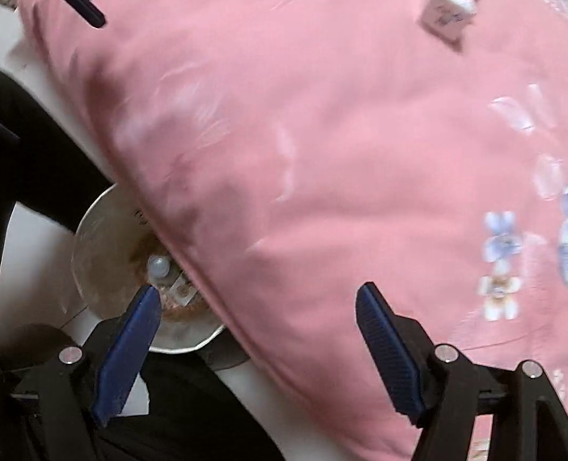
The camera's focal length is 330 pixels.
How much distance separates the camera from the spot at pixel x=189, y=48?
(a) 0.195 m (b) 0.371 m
a
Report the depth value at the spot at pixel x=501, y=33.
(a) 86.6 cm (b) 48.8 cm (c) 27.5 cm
c
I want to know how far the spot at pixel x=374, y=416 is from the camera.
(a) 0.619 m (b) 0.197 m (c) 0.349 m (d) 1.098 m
b
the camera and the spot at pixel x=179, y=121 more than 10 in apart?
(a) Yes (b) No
b
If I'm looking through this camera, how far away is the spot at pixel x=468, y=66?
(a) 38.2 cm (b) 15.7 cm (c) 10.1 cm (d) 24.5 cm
d
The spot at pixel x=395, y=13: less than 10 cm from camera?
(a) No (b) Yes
a
